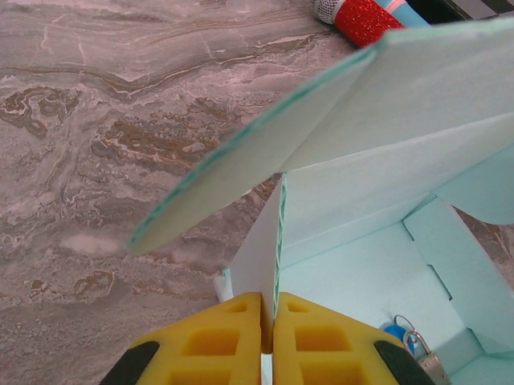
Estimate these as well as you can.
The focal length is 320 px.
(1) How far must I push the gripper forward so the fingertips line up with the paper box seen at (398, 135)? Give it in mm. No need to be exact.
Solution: 19 mm
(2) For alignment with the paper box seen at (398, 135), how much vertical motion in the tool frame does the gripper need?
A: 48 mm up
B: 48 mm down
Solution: A
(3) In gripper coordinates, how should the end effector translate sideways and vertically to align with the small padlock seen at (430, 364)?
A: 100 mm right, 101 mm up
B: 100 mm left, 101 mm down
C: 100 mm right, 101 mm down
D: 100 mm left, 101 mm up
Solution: C
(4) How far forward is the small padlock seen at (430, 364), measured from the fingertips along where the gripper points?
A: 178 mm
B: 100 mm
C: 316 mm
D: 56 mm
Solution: D
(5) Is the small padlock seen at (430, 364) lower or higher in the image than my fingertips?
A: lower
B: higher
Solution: A
